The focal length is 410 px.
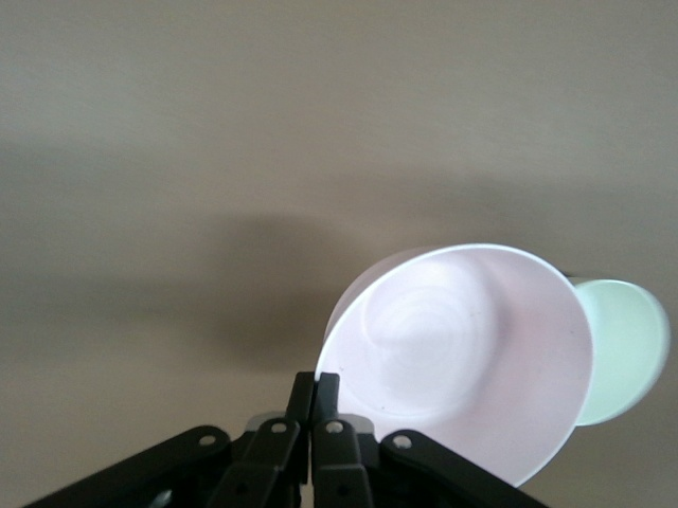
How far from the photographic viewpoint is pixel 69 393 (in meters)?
0.298

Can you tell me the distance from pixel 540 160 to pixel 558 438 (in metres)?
0.210

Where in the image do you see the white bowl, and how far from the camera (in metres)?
(466, 355), 0.203 metres

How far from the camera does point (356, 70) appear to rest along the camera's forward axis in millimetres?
272

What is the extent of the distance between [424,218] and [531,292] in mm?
135

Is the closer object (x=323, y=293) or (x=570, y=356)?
(x=570, y=356)

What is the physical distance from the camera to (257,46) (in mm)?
261

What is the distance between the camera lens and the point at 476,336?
0.659 ft

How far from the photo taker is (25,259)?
27.2 centimetres

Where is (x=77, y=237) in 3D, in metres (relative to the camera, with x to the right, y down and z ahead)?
(-0.178, -0.014, 0.273)

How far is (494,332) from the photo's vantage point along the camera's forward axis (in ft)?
0.651

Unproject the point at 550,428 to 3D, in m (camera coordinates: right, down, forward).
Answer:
(0.087, 0.071, 0.170)

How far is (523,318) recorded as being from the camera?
7.34 inches

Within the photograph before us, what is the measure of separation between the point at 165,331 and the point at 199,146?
0.134m

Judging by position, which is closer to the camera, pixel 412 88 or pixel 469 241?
pixel 412 88

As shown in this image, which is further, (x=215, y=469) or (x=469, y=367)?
(x=469, y=367)

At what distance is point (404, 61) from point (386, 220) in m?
0.108

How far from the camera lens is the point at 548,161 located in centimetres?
30.5
